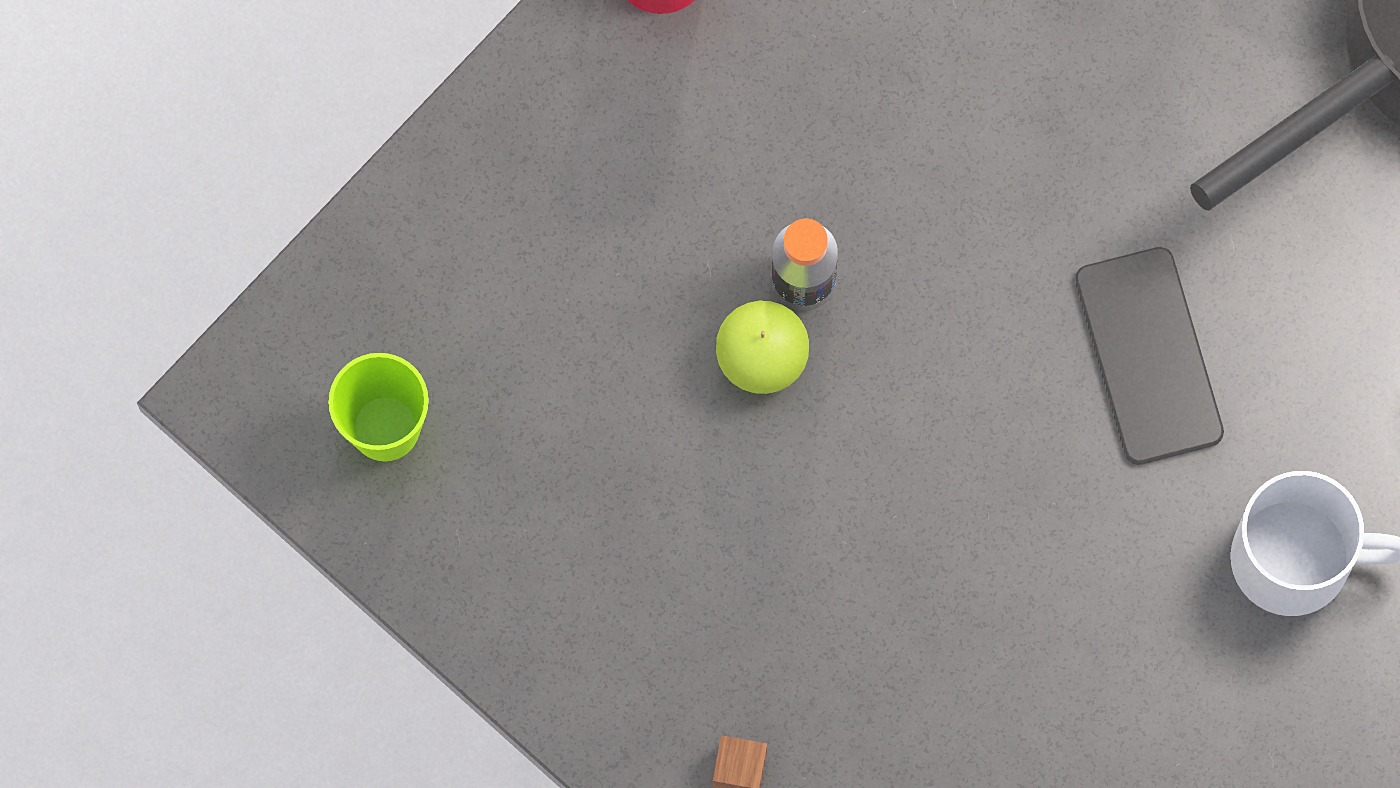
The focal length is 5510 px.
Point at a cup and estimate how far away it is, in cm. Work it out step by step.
Location: (379, 405)
Opposite edges: (344, 367), (416, 439)
Apparent size = sqrt((416 - 344)^2 + (439 - 367)^2) = 102 px
Physical size ≈ 7.3 cm
Depth = focal length * physical size / apparent size = 5510 * 7.3 / 102 = 394.3 cm
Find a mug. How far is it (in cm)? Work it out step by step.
Location: (1302, 543)
Opposite edges: (1236, 579), (1357, 506)
Apparent size = sqrt((1357 - 1236)^2 + (579 - 506)^2) = 141 px
Physical size ≈ 9.8 cm
Depth = focal length * physical size / apparent size = 5510 * 9.8 / 141 = 383.0 cm
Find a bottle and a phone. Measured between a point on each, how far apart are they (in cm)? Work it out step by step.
Bottle: at (804, 265), depth ≈ 377.1 cm
Phone: at (1149, 355), depth ≈ 384.4 cm
Offset across the image ≈ 24.9 cm
Depth offset = 384.4 - 377.1 = 7.3 cm
Total distance = sqrt(offset across the image^2 + depth offset^2) = sqrt(24.9^2 + 7.3^2) = 25.9 cm
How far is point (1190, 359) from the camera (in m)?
3.843
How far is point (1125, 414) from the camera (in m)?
3.834
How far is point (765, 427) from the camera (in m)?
3.841
